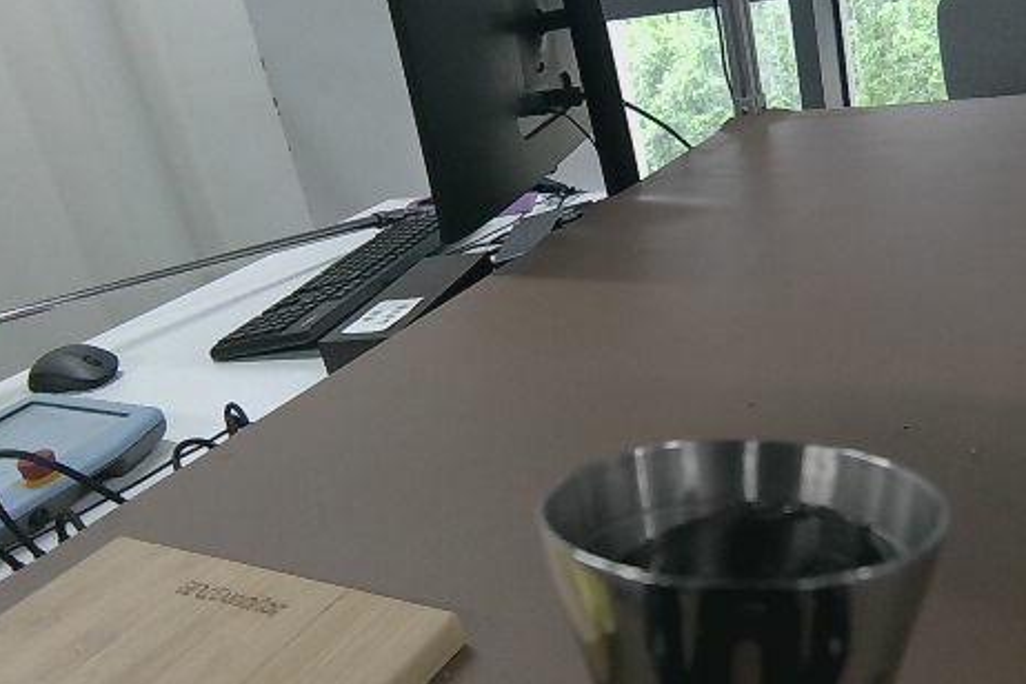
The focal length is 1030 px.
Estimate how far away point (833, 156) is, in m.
1.103
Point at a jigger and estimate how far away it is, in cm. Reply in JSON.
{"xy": [745, 609], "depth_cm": 10.0}
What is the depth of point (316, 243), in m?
1.583
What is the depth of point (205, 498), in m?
0.621
